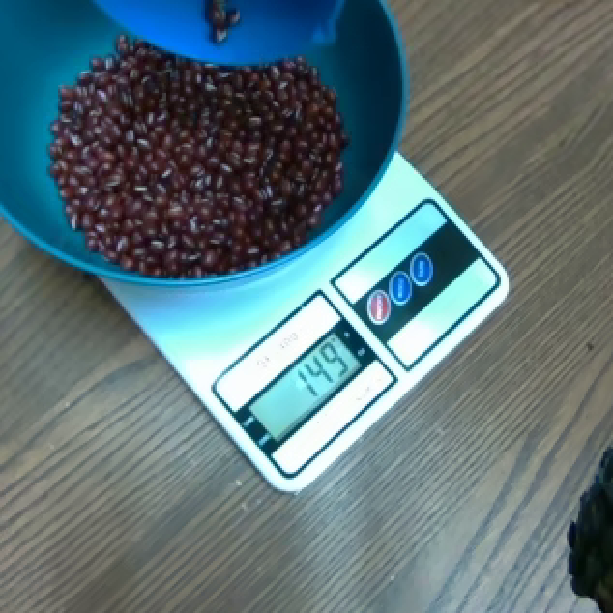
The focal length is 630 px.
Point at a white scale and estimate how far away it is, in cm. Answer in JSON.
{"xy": [300, 345], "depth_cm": 28.9}
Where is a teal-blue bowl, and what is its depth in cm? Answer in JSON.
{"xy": [39, 29], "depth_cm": 26.5}
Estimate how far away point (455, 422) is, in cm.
30.1
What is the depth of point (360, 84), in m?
0.276
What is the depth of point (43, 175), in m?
0.272
